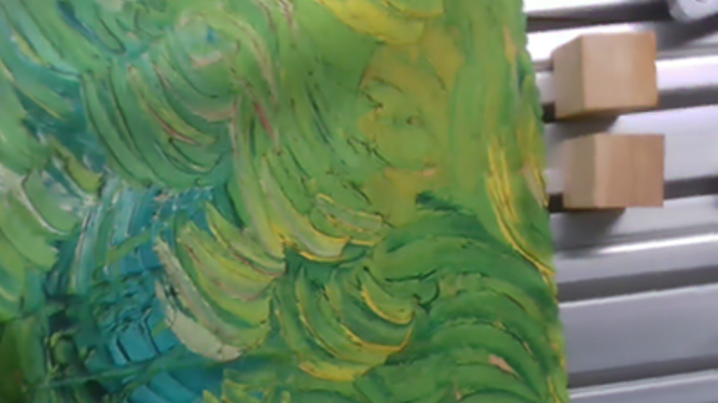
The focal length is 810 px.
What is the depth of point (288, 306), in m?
0.349
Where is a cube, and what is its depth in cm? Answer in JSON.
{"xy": [612, 161], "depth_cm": 33.2}
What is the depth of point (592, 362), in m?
0.362
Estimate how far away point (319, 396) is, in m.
0.351
